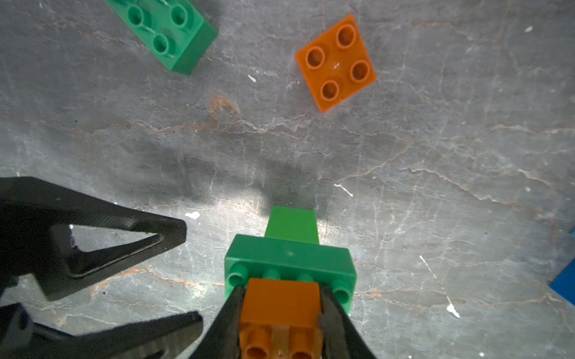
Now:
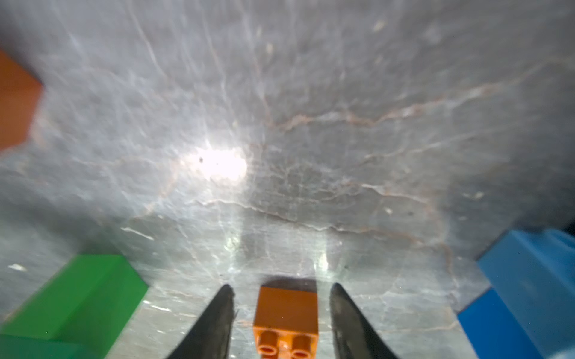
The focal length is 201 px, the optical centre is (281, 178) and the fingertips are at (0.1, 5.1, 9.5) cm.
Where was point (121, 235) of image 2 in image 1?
[329, 190]
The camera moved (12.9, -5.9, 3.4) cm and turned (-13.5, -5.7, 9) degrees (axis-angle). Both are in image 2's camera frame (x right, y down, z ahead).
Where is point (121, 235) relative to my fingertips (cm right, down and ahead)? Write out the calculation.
Same point in image 1: (329, 190)
Lens distortion: small
Corrected for the turn = (329, 190) rotated by (13.5, 5.7, -9) degrees = (349, 132)
Shift in x = 349 - 121 = 228 px
Pixels from centre = 349 - 281 = 68 px
Depth = (focal length * move right - pixels from centre * move ahead) / shift = (201 * 12.9 - 68 * 3.4) / 228 = (2592.9 - 231.2) / 228 = 2361.7 / 228 = 10.4 cm
Right of the camera ≈ -8.3 cm
Down from the camera ≈ 2.7 cm
From the fingertips = (right, down, depth) - fingertips = (-8.3, 2.7, 10.4) - (0.1, 5.1, 9.5) = (-8.4, -2.4, 0.9) cm
If I closed now, would that point be between the fingertips? no
